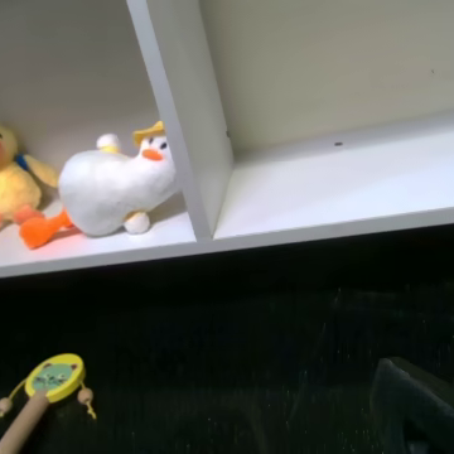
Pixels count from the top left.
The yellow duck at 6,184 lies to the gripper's left.
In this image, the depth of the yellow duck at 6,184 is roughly 0.39 m.
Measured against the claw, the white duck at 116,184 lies left.
